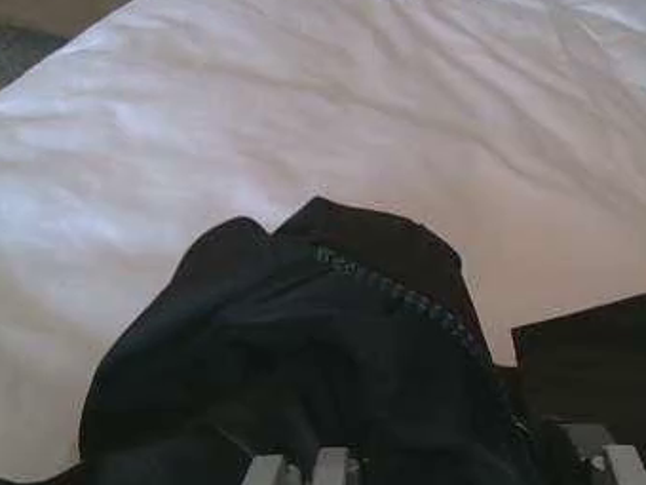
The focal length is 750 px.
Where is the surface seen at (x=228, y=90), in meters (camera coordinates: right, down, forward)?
(-0.061, -0.101, 0.517)

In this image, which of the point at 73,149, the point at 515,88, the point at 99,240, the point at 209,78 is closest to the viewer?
the point at 99,240

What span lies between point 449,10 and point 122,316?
0.675 metres

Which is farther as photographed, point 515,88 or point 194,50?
point 515,88

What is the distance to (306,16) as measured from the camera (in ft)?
2.298

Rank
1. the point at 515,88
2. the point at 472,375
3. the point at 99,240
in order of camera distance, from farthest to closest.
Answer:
the point at 515,88 → the point at 99,240 → the point at 472,375

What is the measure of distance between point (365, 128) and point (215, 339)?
322 millimetres

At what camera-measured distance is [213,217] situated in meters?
0.391

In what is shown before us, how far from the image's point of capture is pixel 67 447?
262mm

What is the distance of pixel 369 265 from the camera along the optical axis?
205mm

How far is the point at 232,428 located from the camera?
20.1 centimetres

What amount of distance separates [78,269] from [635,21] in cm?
103.2

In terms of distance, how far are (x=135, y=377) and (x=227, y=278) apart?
0.123 ft

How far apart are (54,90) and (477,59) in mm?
407

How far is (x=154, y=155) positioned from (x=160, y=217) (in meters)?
0.059

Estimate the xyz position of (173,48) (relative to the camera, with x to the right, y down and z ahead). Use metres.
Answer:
(-0.106, -0.139, 0.564)

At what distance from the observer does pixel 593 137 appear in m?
0.609

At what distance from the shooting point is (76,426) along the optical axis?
0.269 m

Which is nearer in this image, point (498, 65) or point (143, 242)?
point (143, 242)

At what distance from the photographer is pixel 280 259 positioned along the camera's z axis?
213mm

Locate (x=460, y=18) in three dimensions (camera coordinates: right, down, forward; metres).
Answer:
(0.159, -0.257, 0.857)

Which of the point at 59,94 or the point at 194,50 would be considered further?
the point at 194,50

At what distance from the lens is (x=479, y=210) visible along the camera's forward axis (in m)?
0.454
